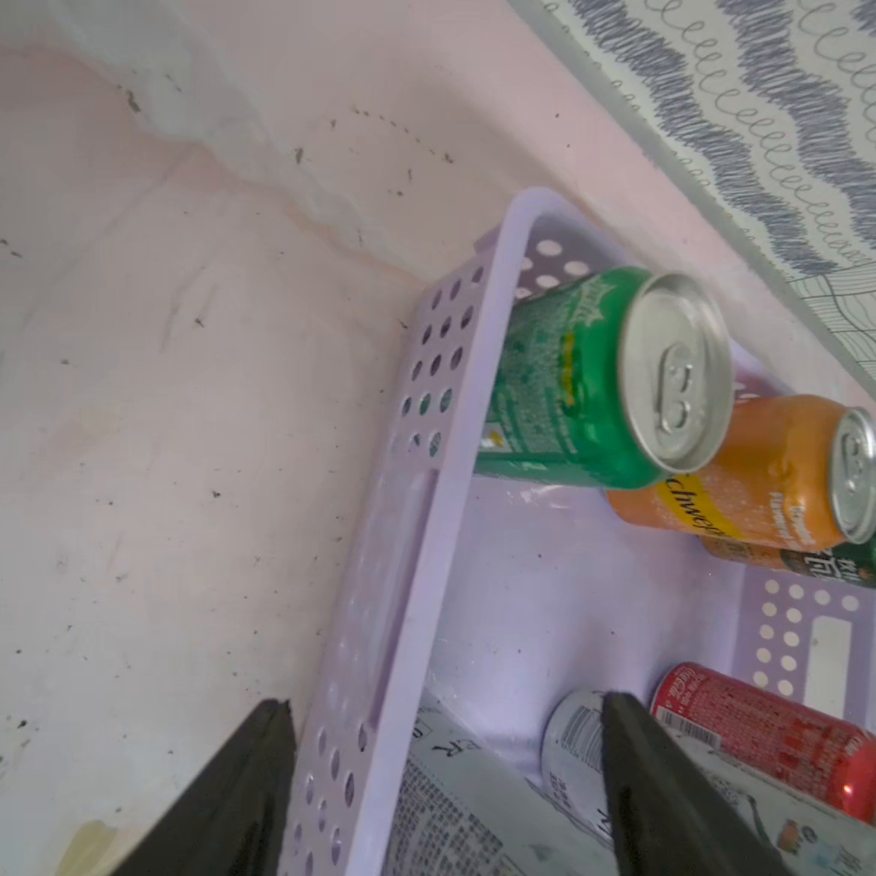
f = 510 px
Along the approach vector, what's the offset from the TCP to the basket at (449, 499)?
I'd say 6 centimetres.
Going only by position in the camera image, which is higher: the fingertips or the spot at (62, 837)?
In the camera image, the fingertips appear higher than the spot at (62, 837).
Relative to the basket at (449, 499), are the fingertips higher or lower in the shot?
The fingertips are lower in the shot.
